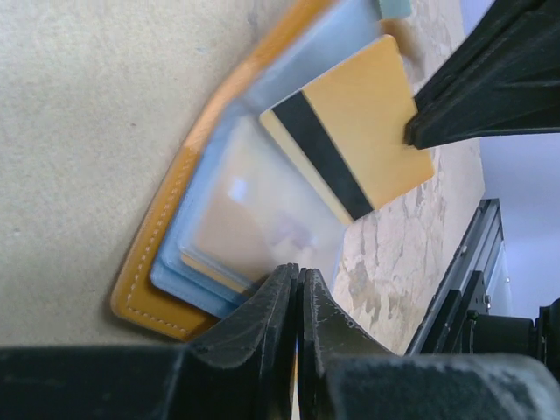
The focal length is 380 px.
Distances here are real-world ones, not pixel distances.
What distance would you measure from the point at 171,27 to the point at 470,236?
0.437 m

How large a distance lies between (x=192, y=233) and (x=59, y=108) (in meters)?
0.049

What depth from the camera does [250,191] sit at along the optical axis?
14.3cm

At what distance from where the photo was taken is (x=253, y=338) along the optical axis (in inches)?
3.12

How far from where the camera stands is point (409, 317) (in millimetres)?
287

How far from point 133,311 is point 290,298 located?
0.151ft

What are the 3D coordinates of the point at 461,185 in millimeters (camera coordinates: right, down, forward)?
(216, -29, 429)

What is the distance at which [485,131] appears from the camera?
0.151 meters

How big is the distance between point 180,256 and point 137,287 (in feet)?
0.047

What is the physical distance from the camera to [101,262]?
0.112 metres

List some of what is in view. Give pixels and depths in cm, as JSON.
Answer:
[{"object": "striped yellow credit card", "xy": [353, 131], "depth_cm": 14.9}, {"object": "card holder", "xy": [147, 261], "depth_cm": 11.5}]

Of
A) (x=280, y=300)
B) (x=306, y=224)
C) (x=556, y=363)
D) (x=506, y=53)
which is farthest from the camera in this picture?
(x=556, y=363)

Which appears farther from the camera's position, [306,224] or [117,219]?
[306,224]

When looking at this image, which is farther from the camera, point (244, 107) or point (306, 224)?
point (306, 224)

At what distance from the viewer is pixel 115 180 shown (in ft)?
0.382

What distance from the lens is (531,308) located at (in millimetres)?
611

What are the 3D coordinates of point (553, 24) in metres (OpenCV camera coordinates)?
(0.091, -0.062, 0.117)

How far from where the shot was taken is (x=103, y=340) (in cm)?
11.1
